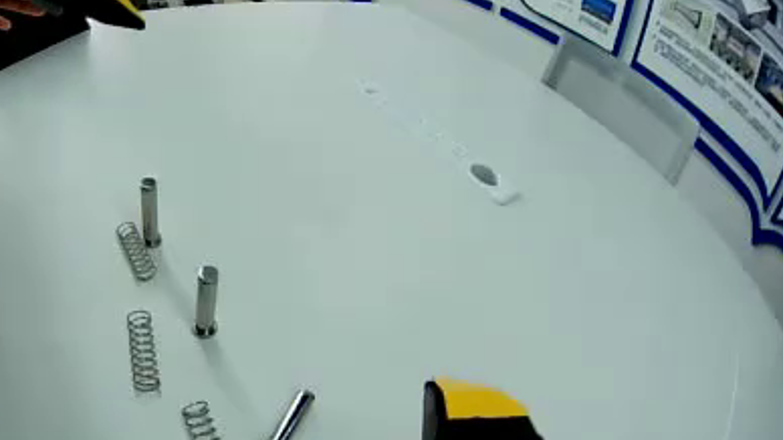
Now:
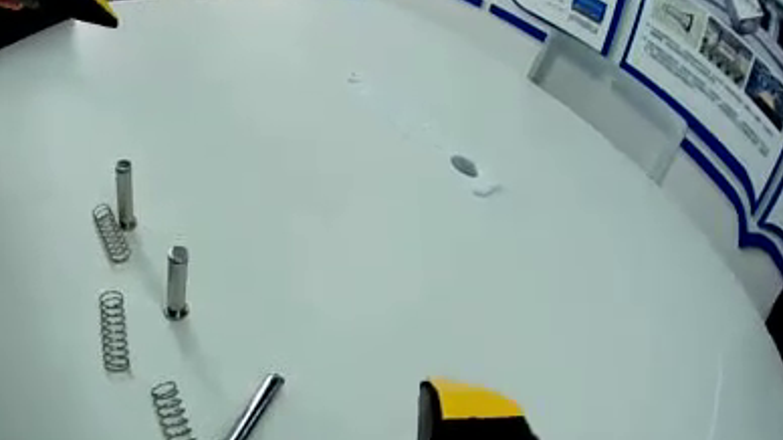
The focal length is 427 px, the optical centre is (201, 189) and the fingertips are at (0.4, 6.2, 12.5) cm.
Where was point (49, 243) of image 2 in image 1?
[73, 261]
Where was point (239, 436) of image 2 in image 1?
out of view
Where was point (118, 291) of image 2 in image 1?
[145, 310]
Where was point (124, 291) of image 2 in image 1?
[151, 310]
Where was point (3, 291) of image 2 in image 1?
[27, 311]
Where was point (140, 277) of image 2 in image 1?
[167, 295]
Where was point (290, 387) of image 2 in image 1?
[321, 404]
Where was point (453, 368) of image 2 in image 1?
[461, 371]
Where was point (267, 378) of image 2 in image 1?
[298, 395]
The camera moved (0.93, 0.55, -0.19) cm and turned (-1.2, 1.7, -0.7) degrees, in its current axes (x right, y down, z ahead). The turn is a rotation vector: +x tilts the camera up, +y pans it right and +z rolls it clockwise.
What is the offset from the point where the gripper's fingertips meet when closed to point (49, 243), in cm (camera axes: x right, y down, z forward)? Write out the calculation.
Match in image 1: (73, 261)
Lens distortion: too large to triangulate
Depth ≈ 30.9 cm
Right of the camera ≈ -11.6 cm
Down from the camera ≈ 4.1 cm
From the fingertips = (right, down, depth) − fingertips = (-11.6, 4.1, 30.9) − (0.4, 6.2, 12.5) = (-12.0, -2.1, 18.4) cm
If I closed now, would that point be between the fingertips? no
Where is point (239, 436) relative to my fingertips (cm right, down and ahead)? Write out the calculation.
Match in image 1: out of view, so can't triangulate
Depth ≈ 20.3 cm
Right of the camera ≈ 2.0 cm
Down from the camera ≈ 13.5 cm
From the fingertips = (right, down, depth) − fingertips = (2.0, 13.5, 20.3) − (0.4, 6.2, 12.5) = (1.6, 7.3, 7.8) cm
If I closed now, would that point be between the fingertips? no
